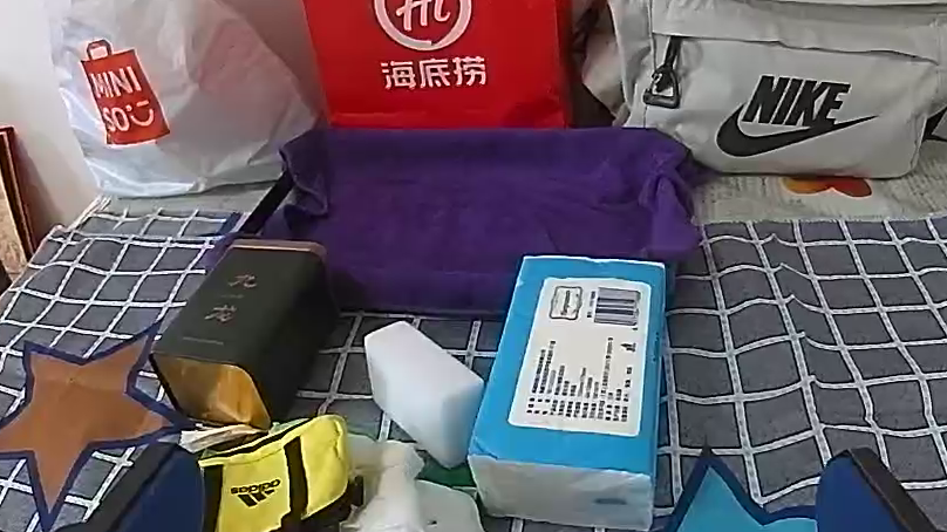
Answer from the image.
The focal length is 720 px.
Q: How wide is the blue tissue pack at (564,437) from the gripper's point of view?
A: ~9.1 centimetres.
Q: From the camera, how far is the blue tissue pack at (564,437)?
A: ~33.9 centimetres.
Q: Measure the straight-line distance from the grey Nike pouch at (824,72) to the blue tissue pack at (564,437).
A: ~40.9 centimetres.
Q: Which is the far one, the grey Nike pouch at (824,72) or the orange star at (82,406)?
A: The grey Nike pouch.
